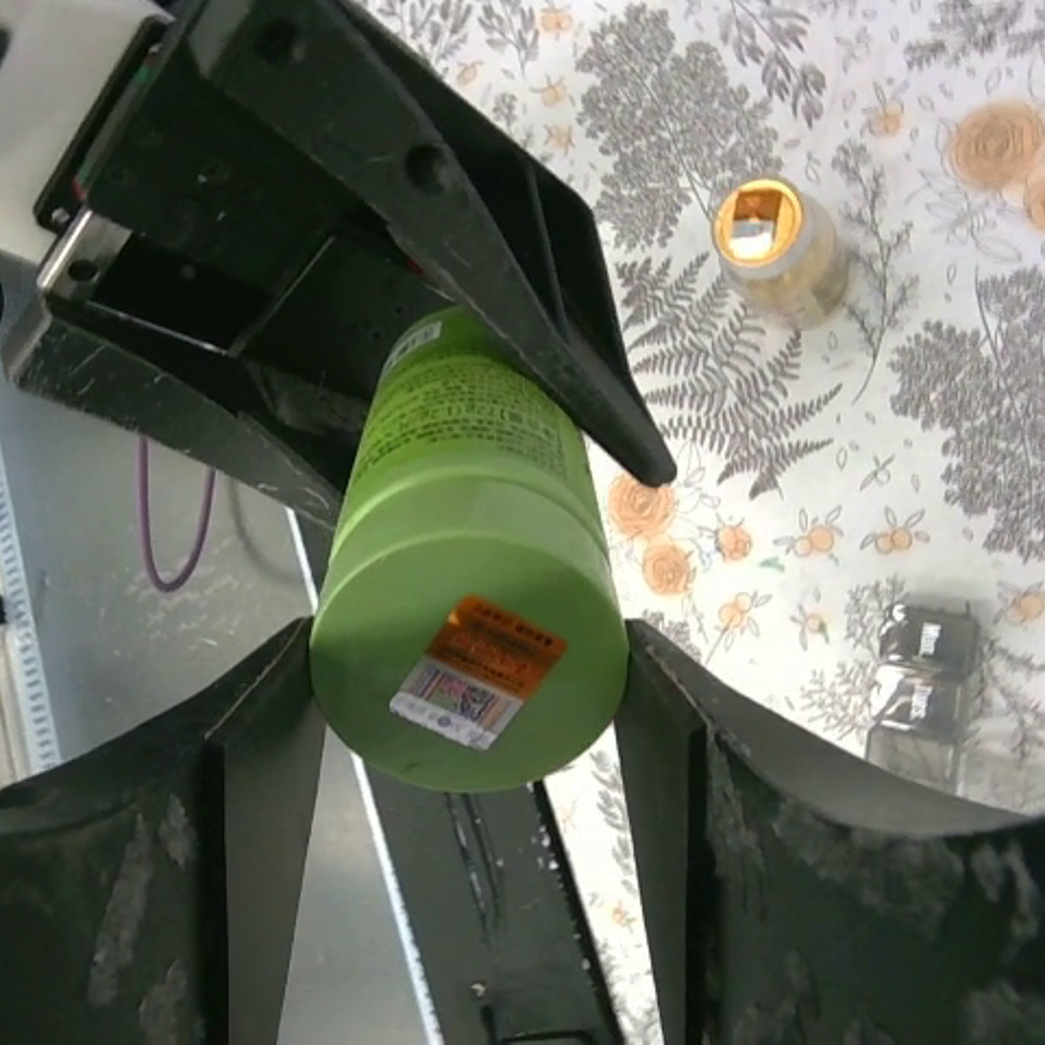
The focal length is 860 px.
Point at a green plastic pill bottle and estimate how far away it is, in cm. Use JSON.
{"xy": [471, 641], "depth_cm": 12.6}
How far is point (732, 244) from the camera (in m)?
0.362
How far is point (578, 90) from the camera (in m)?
0.507
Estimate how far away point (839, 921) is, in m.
0.057
